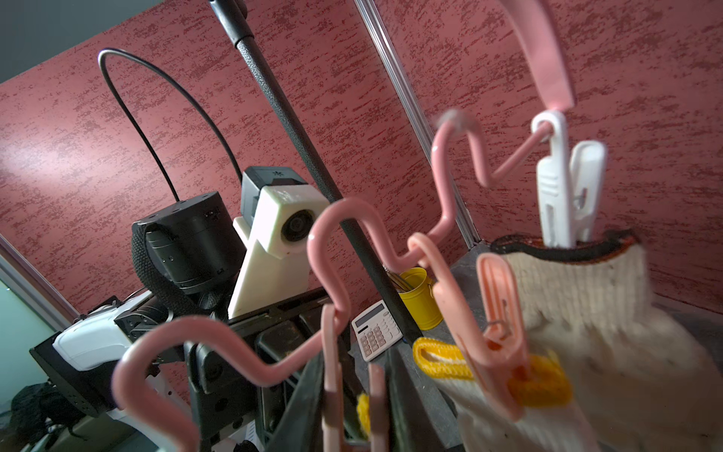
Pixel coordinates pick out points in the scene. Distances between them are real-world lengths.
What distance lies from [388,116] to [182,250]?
2.252 feet

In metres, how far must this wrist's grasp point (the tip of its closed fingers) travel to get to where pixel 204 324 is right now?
0.06

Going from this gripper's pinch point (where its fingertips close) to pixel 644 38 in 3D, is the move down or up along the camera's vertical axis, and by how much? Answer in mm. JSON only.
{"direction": "up", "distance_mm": 247}

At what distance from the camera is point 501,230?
73.5 cm

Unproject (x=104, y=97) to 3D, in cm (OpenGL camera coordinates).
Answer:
(-57.8, 26.3, -57.8)

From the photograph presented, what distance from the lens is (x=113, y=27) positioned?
0.57 meters

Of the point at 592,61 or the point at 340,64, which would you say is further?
the point at 340,64

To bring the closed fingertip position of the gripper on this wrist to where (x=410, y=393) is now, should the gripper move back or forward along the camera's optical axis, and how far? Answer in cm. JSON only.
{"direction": "back", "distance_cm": 2.4}

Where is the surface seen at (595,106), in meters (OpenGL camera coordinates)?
(0.348, 0.157, -0.369)

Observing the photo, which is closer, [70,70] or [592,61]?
[592,61]

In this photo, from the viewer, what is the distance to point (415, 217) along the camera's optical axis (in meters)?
0.82

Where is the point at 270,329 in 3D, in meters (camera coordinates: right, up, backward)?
(-0.047, -0.055, -0.139)

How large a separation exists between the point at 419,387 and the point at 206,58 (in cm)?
85.7

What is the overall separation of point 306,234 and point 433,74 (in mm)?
626

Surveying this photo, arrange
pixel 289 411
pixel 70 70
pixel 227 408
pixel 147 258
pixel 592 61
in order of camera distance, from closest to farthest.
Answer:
pixel 289 411, pixel 227 408, pixel 147 258, pixel 592 61, pixel 70 70

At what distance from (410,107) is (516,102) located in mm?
324

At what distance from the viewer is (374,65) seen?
28.43 inches

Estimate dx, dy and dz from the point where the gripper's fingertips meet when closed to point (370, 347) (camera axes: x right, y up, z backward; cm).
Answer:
(3.4, -26.0, -57.2)

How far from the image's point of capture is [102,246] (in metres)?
0.62

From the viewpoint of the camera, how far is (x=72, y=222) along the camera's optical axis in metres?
0.60

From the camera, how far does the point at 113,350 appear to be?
0.884ft

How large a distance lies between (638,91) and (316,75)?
0.63m

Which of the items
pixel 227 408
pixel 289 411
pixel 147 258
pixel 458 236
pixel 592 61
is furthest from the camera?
pixel 458 236

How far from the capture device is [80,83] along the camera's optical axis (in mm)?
564

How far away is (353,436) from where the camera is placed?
10.6cm

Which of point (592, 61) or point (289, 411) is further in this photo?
point (592, 61)

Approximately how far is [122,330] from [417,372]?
1.688ft
